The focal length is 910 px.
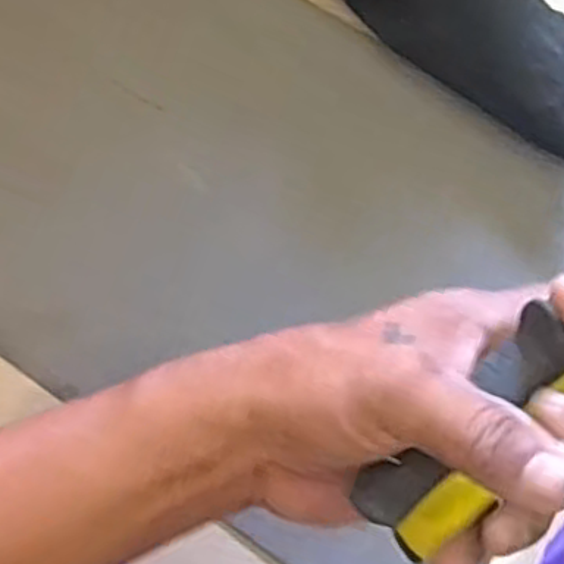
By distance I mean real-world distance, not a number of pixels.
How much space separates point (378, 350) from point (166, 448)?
0.080 meters

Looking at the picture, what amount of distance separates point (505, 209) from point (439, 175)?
2.65 inches

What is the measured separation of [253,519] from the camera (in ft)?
2.339

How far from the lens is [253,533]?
0.710m

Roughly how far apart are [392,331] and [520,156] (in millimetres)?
519

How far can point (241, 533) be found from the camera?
71.1cm

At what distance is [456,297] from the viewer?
333mm

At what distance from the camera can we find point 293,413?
0.309 meters

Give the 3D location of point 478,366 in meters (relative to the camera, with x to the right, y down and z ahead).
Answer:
(0.069, 0.029, 0.319)

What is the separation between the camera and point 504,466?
0.919ft

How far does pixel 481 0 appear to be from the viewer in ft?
2.246

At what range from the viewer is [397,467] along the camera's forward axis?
307mm

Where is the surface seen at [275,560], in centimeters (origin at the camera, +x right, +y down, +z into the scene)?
(-0.3, 20.7, 71.2)

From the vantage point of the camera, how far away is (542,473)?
0.900 feet

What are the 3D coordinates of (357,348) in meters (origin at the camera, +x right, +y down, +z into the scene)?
(0.026, 0.022, 0.307)

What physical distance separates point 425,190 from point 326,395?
54.2 centimetres

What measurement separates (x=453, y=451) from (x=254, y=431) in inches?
2.80
